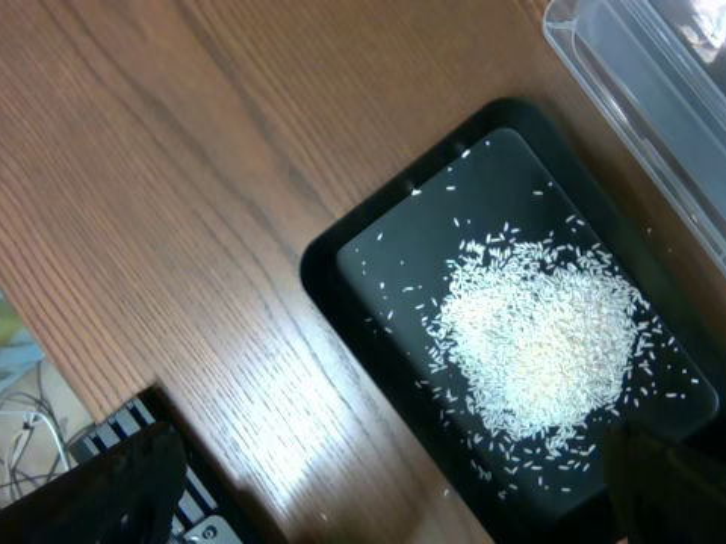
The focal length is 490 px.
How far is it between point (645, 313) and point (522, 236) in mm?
99

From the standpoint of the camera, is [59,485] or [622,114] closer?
[59,485]

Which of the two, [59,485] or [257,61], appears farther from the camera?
[257,61]

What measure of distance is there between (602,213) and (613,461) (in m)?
0.263

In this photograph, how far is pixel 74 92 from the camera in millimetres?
394

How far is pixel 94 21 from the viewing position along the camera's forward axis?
15.29 inches

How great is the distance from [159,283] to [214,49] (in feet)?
0.598

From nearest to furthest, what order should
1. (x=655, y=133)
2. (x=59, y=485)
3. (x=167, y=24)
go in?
(x=59, y=485)
(x=655, y=133)
(x=167, y=24)

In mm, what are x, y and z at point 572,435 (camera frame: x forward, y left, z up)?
(337, -148, -116)

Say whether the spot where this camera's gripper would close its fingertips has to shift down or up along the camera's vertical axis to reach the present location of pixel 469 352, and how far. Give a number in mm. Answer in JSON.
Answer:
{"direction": "down", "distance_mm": 24}

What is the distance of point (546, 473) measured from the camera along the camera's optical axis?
34.2 cm

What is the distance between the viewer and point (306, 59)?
1.178 feet

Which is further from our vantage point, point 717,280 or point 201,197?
point 201,197

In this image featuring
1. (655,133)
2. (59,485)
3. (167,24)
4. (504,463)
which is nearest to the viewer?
(59,485)

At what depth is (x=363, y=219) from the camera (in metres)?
0.351

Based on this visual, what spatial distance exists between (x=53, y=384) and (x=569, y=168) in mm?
1309

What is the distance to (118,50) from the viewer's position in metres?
0.385

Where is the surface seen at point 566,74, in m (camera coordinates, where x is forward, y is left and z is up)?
(0.328, -0.140, 0.135)

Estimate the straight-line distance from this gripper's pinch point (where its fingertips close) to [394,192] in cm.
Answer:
26.7

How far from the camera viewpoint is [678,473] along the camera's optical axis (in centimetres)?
7.6

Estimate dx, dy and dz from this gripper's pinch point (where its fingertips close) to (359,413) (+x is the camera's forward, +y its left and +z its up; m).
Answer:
(0.271, 0.007, -0.071)

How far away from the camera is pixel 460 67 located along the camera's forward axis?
1.117 ft

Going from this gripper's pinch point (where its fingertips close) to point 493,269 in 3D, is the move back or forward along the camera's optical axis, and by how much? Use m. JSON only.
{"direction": "forward", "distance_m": 0.246}

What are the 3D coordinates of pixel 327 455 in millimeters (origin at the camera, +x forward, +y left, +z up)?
(372, 26, -139)

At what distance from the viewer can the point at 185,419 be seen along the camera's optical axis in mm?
391

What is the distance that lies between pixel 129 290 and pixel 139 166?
9.7cm

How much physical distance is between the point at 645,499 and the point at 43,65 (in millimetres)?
481
